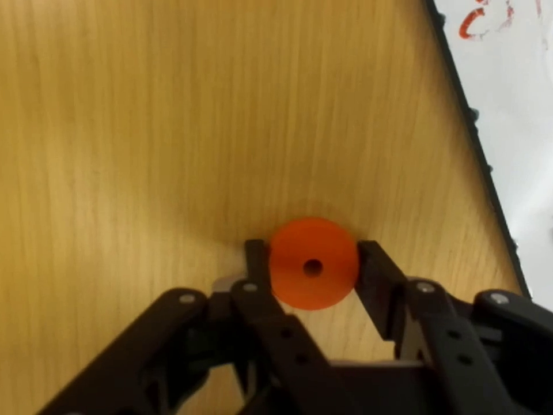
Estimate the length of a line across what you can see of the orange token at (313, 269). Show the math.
Actual size ≈ 3.6 cm
Endpoints: (313, 217), (313, 310)
Apparent size = 310 - 217 = 93 px
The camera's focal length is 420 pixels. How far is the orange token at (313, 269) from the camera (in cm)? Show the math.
Depth = focal length * actual size / apparent size = 420 * 3.6 / 93 = 16.3 cm
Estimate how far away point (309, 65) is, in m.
0.150
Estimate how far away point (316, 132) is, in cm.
15.7
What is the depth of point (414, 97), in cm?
15.4
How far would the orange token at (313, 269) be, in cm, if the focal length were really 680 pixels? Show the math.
Depth = focal length * actual size / apparent size = 680 * 3.6 / 93 = 26.3 cm
